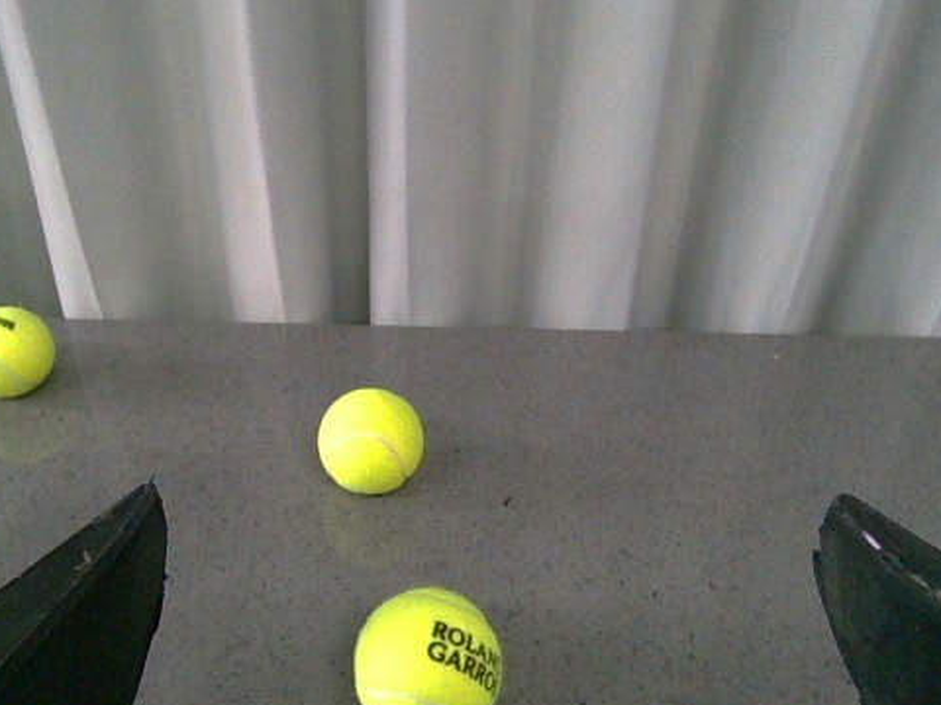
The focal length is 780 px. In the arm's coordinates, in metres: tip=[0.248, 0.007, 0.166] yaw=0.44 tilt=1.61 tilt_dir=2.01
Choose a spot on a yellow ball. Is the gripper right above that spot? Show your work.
Yellow ball: at (428, 670)
Where the gripper would land: below the image
Error right in the image ~ -0.008 m
Error up in the image ~ 0.145 m
Image right, in the arm's axes = (cos(yaw), sin(yaw)) = (cos(0.44), sin(0.44)) = (0.905, 0.426)
Image up, in the arm's axes = (-sin(yaw), cos(yaw)) = (-0.426, 0.905)
Move = error right * image right + error up * image up = -0.008 * (0.905, 0.426) + 0.145 * (-0.426, 0.905) = (-0.069, 0.128) m
New position = tip + move = (0.248, 0.007) + (-0.069, 0.128) = (0.179, 0.135) m
Distance to move = sqrt((-0.069)**2 + 0.128**2) = 0.145 m
Lined up (within 0.02 m)? 0.145 >= 0.02, so no
